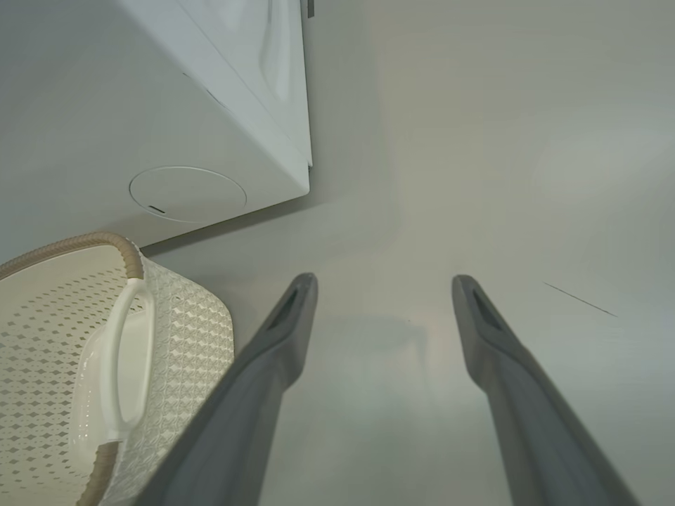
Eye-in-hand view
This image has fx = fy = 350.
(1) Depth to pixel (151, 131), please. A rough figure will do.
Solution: Its depth is about 0.30 meters.
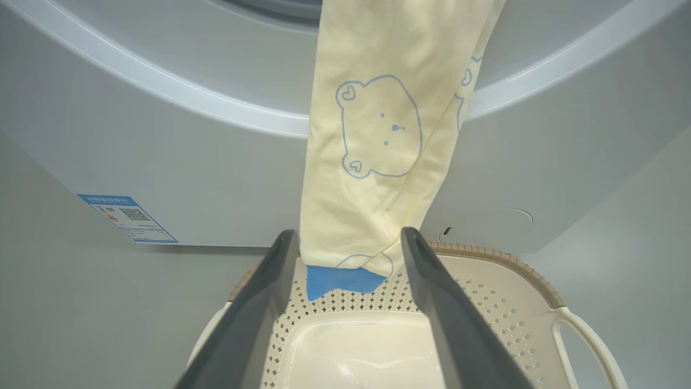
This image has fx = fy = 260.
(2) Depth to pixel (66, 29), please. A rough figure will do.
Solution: Its depth is about 0.14 meters.
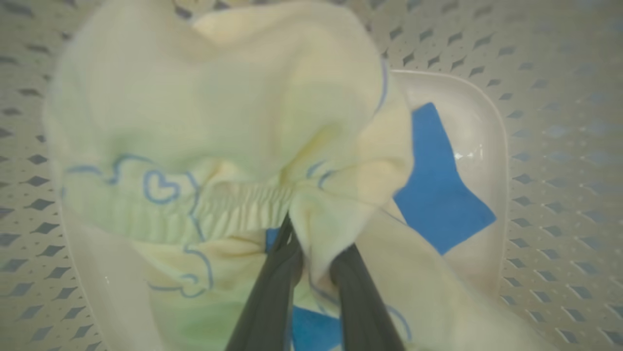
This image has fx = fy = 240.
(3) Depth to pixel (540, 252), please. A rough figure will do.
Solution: Its depth is about 0.17 meters.
